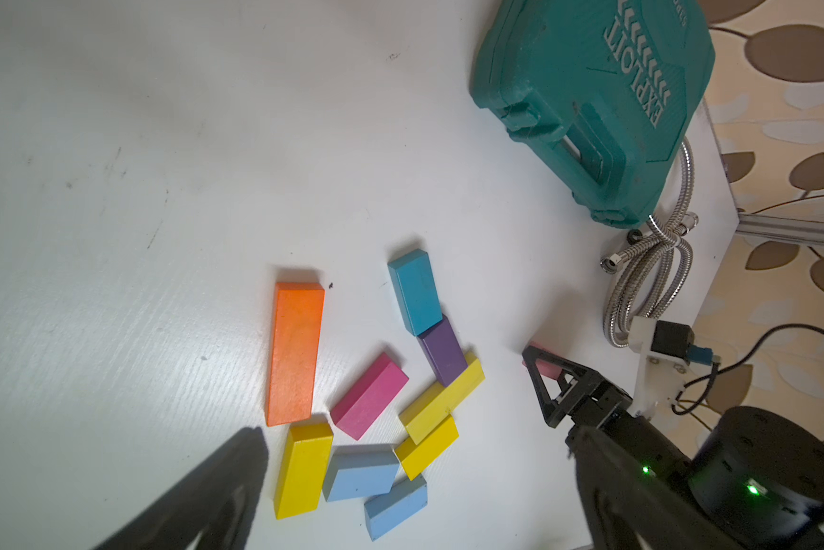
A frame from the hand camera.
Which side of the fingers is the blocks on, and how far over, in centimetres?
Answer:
Left by 8.2 cm.
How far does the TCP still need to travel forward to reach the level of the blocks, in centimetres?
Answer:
9.7 cm.
